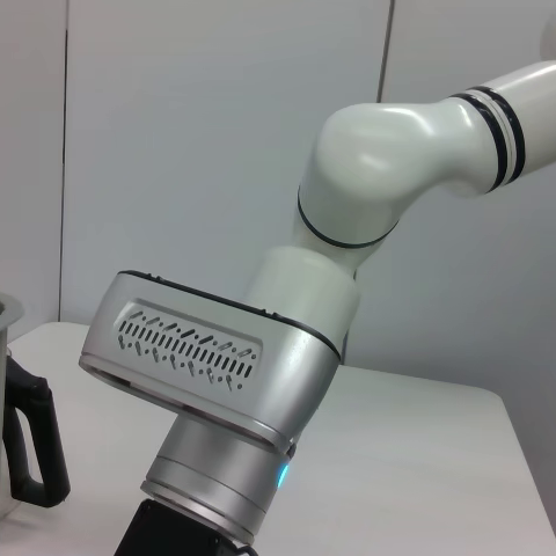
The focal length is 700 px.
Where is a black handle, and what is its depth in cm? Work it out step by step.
Location: (28, 394)
Edge pixels: (21, 368), (43, 506)
Apparent span = √((43 - 21)² + (506 - 368)²) = 140 px
Physical span ≈ 9.8 cm
Distance = focal length × physical span / apparent span = 700 × 9.8 / 140 = 49.0 cm
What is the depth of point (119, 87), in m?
0.85
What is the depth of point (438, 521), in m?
0.56
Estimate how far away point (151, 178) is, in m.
0.87
